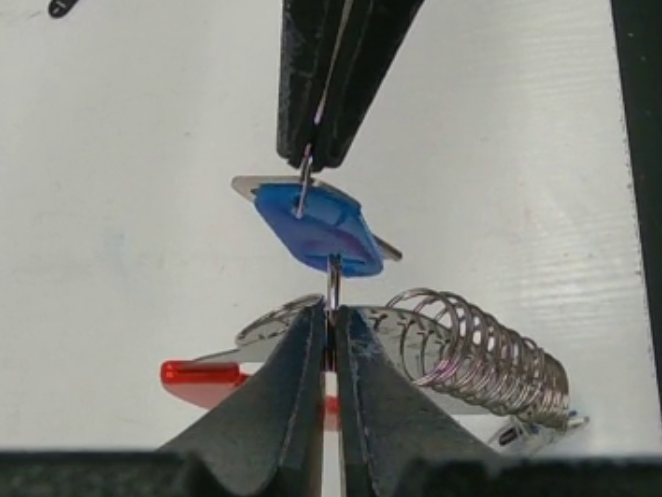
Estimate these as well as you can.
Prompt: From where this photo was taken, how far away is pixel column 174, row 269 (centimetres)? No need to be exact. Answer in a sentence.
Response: Relative to the camera, pixel column 174, row 269 sits at a depth of 44 cm.

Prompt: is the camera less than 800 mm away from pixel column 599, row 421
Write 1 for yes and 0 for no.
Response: 1

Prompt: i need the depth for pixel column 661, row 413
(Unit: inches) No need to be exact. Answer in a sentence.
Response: Pixel column 661, row 413 is at a depth of 13 in.

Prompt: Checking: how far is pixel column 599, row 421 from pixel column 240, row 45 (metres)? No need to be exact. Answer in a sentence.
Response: The distance of pixel column 599, row 421 from pixel column 240, row 45 is about 0.32 m.

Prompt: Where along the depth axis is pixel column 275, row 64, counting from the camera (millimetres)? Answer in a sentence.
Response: The range from the camera to pixel column 275, row 64 is 465 mm.

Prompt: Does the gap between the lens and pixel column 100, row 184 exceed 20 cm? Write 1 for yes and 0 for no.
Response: 1

